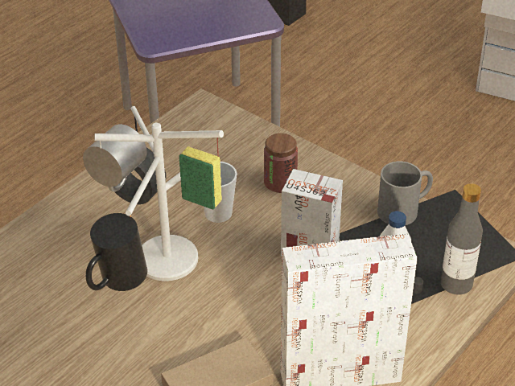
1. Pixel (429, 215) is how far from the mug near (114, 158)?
0.66 m
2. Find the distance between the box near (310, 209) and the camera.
1.97 m
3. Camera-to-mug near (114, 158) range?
1.87 m
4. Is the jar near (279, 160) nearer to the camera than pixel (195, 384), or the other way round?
pixel (195, 384)
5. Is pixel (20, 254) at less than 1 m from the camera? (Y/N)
N
